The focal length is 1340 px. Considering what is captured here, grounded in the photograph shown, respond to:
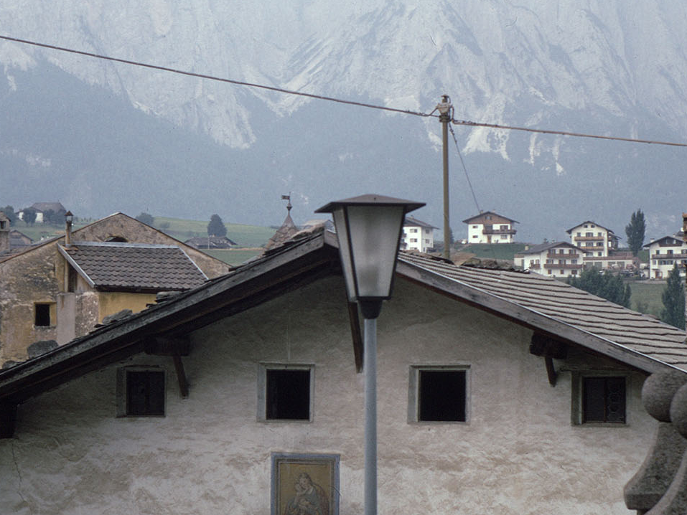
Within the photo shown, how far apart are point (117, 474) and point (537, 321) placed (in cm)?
534

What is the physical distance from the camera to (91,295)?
44.1m

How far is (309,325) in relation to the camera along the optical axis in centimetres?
1584

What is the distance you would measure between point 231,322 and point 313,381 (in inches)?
47.8

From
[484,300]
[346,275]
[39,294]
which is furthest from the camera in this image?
[39,294]

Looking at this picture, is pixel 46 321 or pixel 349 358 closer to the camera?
pixel 349 358

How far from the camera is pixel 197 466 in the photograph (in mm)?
15894

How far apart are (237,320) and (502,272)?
4993 millimetres

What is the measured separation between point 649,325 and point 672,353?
3.09m

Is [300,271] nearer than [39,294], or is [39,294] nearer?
[300,271]

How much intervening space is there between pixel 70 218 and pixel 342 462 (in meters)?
36.1

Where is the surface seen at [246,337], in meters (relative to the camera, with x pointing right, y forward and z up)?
(-1.16, 15.94, -0.96)

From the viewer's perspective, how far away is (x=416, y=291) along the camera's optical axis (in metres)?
15.7

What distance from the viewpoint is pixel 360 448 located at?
1563cm

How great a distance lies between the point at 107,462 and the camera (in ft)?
52.5

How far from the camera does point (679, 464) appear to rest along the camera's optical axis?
6887mm

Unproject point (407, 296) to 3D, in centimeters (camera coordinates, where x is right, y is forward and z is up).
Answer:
(75, 1569, -46)

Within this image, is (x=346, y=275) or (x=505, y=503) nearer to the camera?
(x=346, y=275)

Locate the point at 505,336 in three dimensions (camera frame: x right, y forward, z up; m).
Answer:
(1.87, 15.56, -0.92)

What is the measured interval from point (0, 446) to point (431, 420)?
5232mm

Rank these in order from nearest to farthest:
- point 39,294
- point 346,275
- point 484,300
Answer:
point 346,275 < point 484,300 < point 39,294

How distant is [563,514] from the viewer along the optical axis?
1529cm

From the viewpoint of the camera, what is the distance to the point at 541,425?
15391 millimetres
